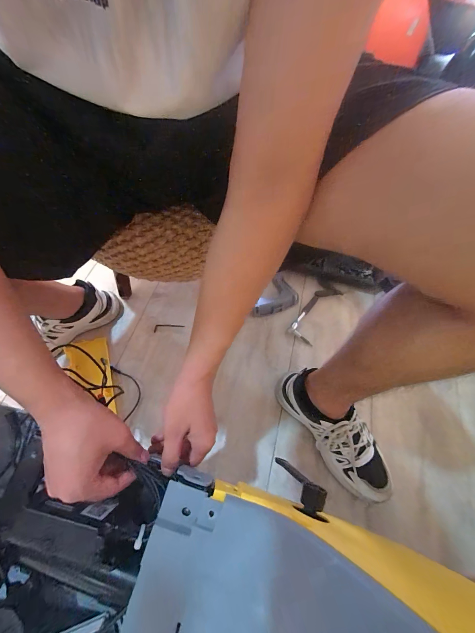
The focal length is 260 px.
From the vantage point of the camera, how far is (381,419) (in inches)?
23.87

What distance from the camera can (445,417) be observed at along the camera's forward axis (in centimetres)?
61.5

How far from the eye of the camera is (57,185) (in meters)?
0.34

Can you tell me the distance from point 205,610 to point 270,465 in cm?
31.7

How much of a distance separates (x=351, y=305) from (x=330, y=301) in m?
0.06

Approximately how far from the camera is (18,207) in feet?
1.05

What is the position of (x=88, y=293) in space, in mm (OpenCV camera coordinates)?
(-338, -53, 590)

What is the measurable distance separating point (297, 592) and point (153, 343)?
548 millimetres

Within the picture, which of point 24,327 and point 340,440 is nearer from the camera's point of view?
point 24,327

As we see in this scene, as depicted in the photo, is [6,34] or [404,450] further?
[404,450]

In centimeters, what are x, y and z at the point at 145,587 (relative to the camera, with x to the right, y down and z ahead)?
(-8.7, 25.8, 24.8)

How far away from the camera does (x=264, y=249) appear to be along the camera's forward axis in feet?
0.85

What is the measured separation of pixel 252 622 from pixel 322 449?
1.117 ft

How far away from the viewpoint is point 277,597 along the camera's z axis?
0.709 ft

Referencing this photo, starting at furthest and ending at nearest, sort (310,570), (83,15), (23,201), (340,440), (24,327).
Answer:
(340,440)
(23,201)
(24,327)
(310,570)
(83,15)

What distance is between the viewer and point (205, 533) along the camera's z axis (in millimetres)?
254

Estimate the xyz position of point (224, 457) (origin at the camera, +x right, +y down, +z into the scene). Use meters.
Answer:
(-0.028, 0.292, 0.540)

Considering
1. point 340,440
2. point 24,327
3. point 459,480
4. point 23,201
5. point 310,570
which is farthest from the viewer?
point 459,480

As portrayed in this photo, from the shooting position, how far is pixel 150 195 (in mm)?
385

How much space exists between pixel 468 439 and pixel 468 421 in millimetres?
47

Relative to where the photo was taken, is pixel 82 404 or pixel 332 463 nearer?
pixel 82 404

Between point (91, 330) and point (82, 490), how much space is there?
0.44 metres

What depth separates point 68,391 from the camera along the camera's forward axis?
26.2 cm
